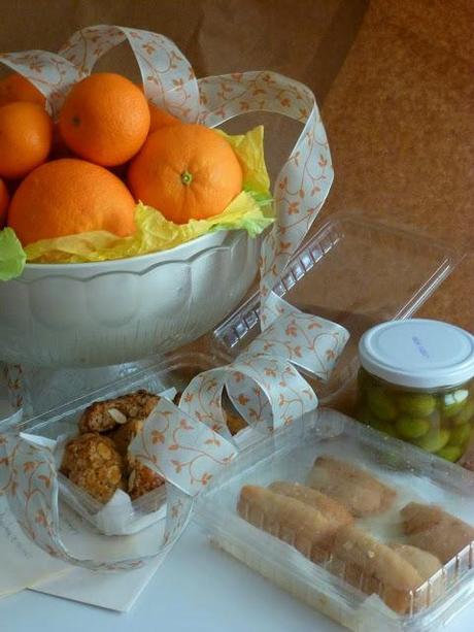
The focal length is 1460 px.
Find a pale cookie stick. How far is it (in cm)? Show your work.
Location: (288, 521)
Edges: (240, 495), (331, 543)
Apparent size = √((331 - 240)² + (543 - 495)²) = 103 px
Real size ≈ 6.0 cm
Distance from the camera = focal length · real size / apparent size = 1460 · 6.0 / 103 = 85.0 cm
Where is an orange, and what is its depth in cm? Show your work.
Location: (70, 202)
Edges: (10, 205), (133, 199)
Apparent size = √((133 - 10)² + (205 - 199)²) = 123 px
Real size ≈ 7.5 cm
Distance from the camera = focal length · real size / apparent size = 1460 · 7.5 / 123 = 89.0 cm
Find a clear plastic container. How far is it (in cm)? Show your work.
Location: (350, 286)
Edges: (218, 345), (445, 244)
Apparent size = √((445 - 218)² + (345 - 244)²) = 248 px
Real size ≈ 18.4 cm
Distance from the camera = focal length · real size / apparent size = 1460 · 18.4 / 248 = 108.3 cm
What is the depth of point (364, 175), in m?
1.123
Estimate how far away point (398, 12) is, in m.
1.066
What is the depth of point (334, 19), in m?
1.089
